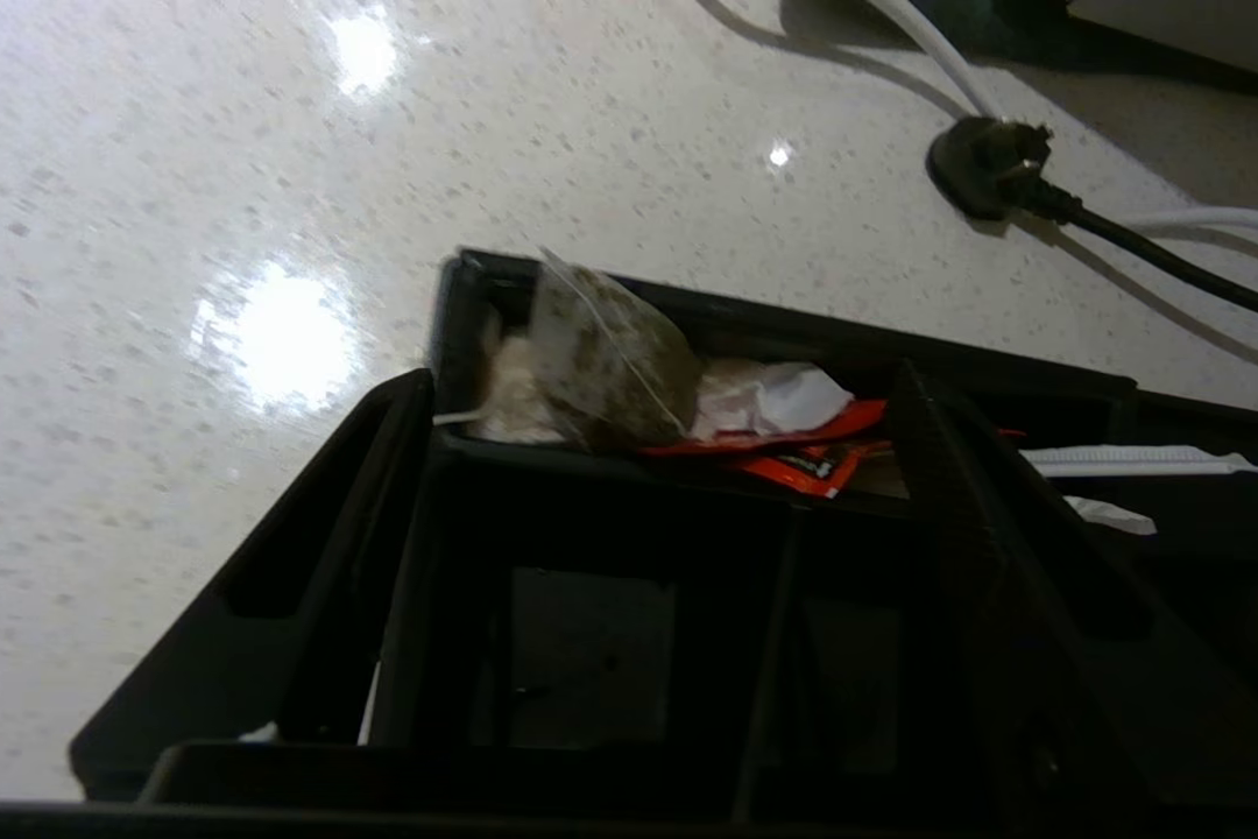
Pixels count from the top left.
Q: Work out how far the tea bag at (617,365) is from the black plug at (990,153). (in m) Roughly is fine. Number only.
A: 0.21
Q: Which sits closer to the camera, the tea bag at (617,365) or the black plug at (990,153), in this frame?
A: tea bag
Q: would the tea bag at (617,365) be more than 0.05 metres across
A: nope
